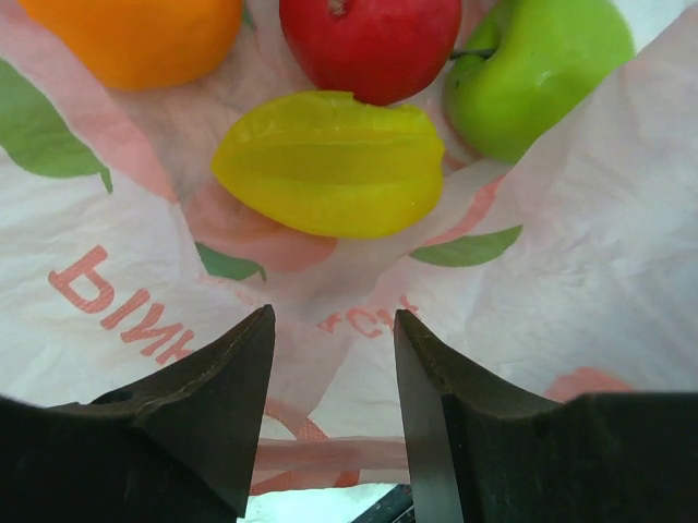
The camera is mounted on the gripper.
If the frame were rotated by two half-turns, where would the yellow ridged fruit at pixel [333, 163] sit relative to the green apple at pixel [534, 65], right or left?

left

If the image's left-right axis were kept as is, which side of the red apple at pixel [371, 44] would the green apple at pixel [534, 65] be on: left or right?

right

